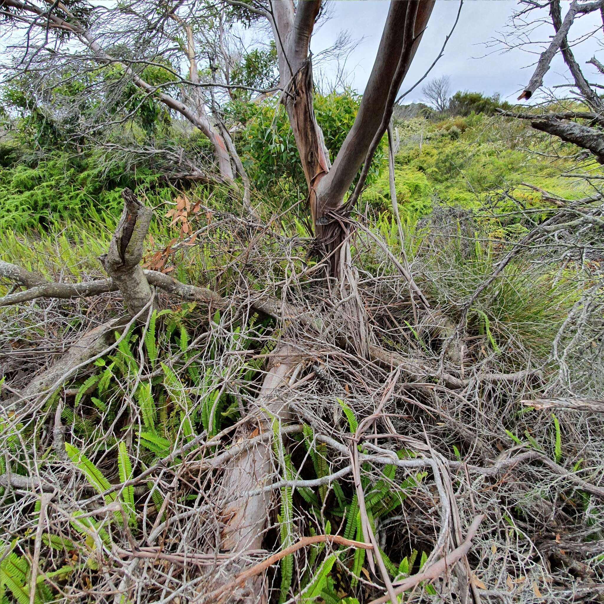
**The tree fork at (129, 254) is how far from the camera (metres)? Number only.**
1.29

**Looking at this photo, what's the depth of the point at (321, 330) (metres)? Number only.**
1.55

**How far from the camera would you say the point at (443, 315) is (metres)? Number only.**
1.75

